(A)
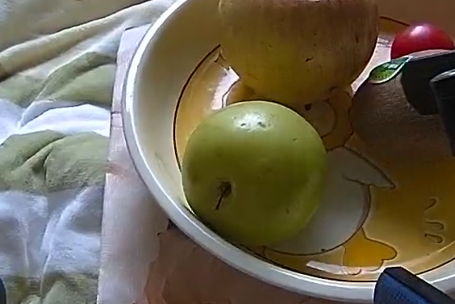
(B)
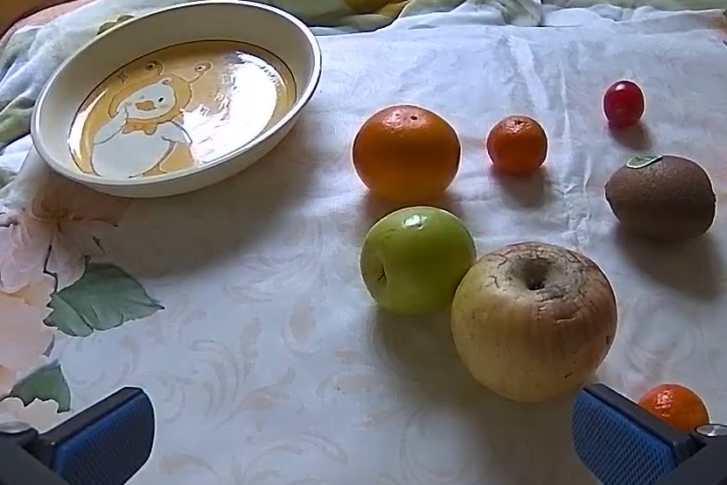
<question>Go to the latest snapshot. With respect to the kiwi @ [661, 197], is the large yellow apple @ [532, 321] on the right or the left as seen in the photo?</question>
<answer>left</answer>
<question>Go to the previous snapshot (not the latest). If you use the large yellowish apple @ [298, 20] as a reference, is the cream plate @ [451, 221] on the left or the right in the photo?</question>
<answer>right</answer>
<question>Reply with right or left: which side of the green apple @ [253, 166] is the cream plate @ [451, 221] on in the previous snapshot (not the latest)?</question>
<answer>right</answer>
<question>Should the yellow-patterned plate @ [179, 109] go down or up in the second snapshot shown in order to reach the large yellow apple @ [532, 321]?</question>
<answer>down</answer>
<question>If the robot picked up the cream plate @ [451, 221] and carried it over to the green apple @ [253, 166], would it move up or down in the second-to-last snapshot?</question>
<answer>up</answer>
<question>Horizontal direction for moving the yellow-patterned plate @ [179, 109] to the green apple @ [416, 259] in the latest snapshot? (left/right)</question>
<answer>right</answer>
